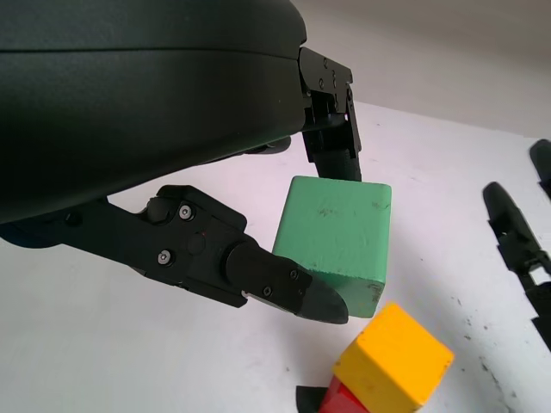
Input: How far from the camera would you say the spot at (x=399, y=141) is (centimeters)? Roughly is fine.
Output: around 50 centimeters
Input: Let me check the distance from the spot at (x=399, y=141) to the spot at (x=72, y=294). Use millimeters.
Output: around 450 millimeters
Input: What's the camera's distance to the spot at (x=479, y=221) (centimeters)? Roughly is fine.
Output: around 43 centimeters
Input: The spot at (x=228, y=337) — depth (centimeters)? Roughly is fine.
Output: around 26 centimeters
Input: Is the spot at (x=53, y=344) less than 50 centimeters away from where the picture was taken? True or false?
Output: true
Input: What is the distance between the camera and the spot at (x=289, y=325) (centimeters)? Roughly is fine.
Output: around 28 centimeters
